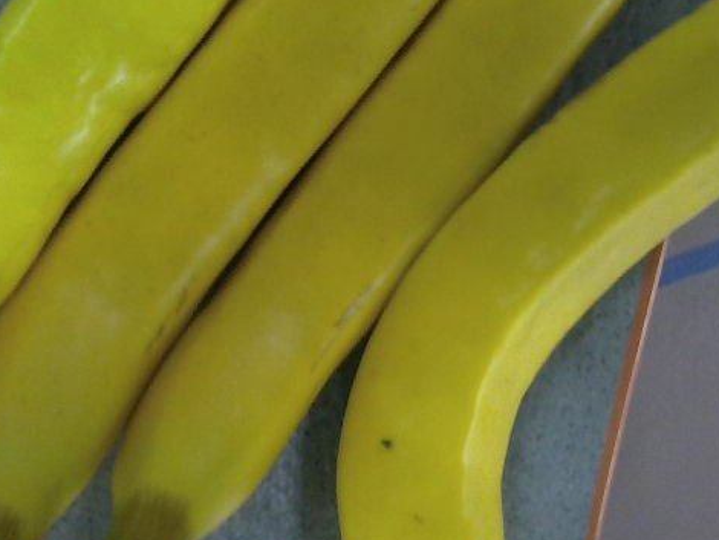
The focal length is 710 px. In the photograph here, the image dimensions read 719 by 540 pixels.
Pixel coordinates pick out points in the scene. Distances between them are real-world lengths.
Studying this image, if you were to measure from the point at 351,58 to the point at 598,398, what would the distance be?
0.115m

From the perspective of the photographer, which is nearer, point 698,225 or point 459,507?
point 459,507

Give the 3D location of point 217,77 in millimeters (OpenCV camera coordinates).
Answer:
(-32, -43, 158)

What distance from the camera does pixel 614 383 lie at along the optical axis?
0.650ft

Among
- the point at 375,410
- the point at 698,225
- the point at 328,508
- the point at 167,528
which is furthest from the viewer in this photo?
the point at 698,225

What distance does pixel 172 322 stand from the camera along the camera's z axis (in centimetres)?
15.9

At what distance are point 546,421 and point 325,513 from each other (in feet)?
0.219

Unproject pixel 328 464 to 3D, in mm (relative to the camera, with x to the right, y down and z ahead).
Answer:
(-9, 53, 195)

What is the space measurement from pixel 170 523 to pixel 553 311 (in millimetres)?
93

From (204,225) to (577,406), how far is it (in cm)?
11.5

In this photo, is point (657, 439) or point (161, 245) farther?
point (657, 439)

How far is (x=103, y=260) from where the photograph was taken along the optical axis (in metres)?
0.154

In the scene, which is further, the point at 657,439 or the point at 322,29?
the point at 657,439

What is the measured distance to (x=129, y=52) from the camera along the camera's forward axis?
150 millimetres

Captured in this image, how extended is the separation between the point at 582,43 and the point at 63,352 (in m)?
0.134

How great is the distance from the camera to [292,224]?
165 millimetres

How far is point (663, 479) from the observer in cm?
27.9

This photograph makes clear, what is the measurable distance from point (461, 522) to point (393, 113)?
0.308 ft

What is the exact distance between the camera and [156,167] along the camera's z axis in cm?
15.8

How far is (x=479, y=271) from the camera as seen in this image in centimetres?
15.5

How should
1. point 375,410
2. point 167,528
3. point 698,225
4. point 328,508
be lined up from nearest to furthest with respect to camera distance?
point 167,528 → point 375,410 → point 328,508 → point 698,225

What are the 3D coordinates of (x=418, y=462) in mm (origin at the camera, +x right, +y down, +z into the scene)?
(13, 43, 160)

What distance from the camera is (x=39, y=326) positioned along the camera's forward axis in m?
0.151
